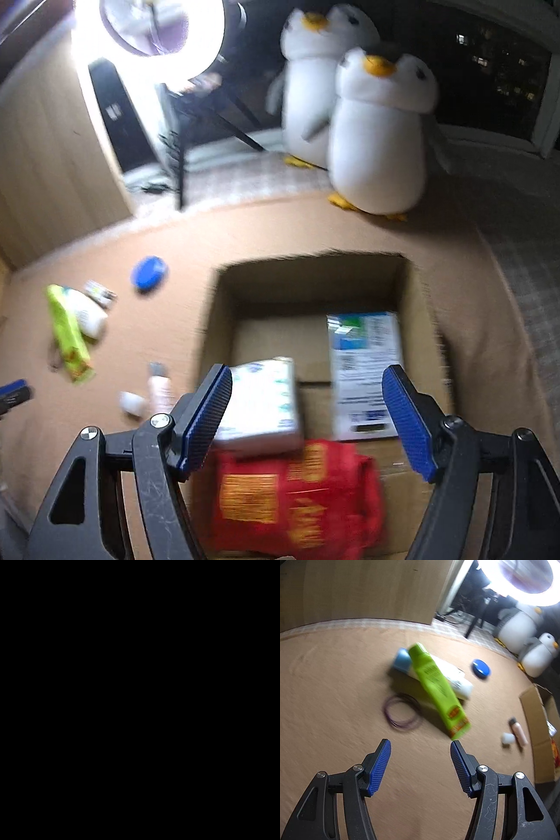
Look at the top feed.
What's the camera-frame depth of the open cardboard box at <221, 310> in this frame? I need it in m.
0.231 m

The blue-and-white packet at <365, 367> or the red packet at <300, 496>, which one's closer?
the red packet

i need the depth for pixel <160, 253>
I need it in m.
0.362 m

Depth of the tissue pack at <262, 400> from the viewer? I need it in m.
0.172 m

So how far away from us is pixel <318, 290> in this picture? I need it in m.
0.248 m

